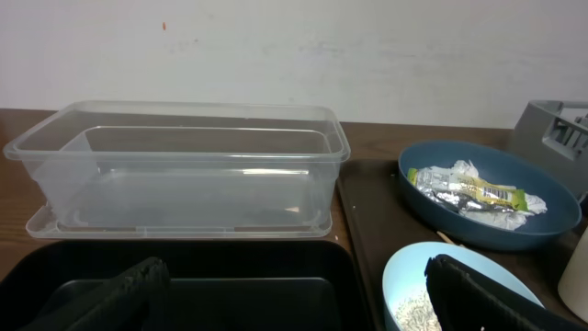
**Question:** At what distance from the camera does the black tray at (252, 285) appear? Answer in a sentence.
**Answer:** The black tray at (252, 285) sits about 27.4 centimeters away.

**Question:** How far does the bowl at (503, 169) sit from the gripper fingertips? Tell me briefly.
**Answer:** 43.9 centimeters, roughly.

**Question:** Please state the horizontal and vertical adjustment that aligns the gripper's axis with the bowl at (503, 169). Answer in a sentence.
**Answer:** In the gripper frame, pointing the fingers straight at the bowl at (503, 169) calls for a shift of 29.3 centimeters right and 11.7 centimeters down.

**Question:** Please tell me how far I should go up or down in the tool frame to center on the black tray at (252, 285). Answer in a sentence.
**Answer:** The up/down offset of the black tray at (252, 285) from the tool axis, in the gripper's frame, is 14.7 centimeters down.

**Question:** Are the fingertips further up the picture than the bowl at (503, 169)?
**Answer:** No.

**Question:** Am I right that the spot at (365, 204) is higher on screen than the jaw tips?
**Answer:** Yes.

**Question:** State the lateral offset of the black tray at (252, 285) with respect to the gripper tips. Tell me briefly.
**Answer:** Something like 4.0 centimeters left.

